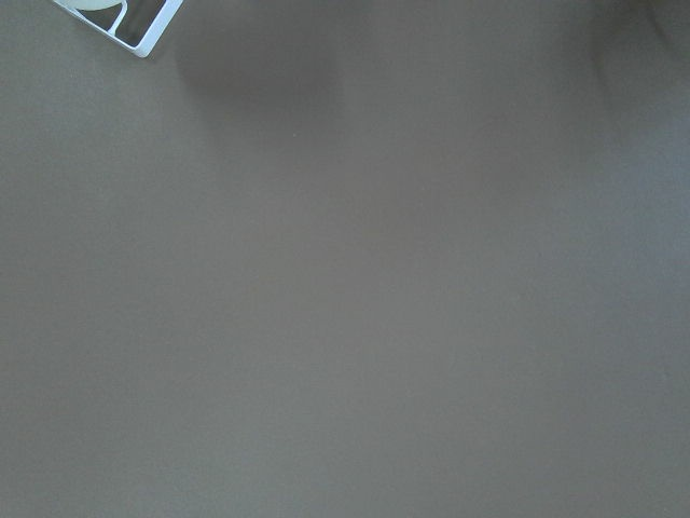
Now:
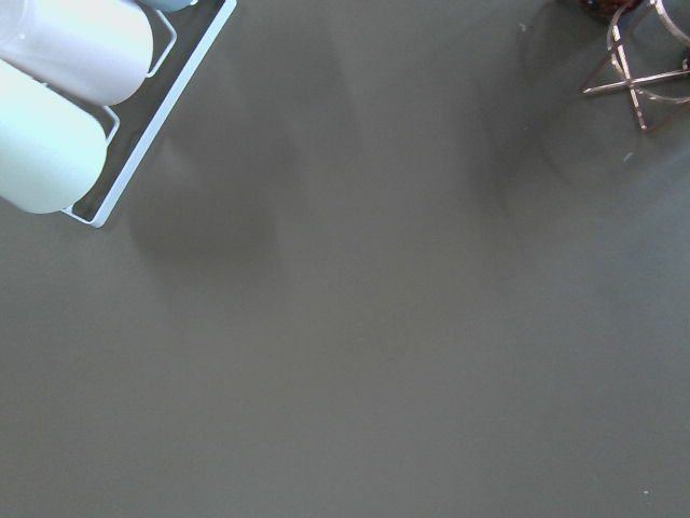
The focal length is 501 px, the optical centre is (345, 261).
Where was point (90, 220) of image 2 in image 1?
[134, 46]
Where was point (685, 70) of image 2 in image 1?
out of view
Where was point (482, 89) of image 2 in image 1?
out of view
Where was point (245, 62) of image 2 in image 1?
out of view
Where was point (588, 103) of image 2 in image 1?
out of view
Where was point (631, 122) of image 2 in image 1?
out of view
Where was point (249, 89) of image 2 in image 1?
out of view
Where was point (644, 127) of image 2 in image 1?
out of view
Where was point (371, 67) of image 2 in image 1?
out of view
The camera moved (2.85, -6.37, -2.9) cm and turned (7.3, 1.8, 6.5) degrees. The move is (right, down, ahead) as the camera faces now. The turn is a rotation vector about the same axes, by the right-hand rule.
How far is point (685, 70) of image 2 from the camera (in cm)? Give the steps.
Match in image 1: out of view, so can't triangulate
Depth by eye ≈ 43.5 cm
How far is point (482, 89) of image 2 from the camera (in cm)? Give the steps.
Match in image 1: out of view, so can't triangulate
Depth by eye ≈ 44.9 cm
